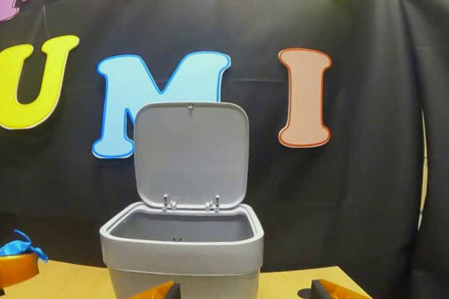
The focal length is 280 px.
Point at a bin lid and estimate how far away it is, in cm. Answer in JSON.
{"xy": [189, 134], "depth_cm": 44.5}
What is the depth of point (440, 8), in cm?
51.6
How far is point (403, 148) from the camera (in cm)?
69.4
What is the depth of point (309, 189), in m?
0.765
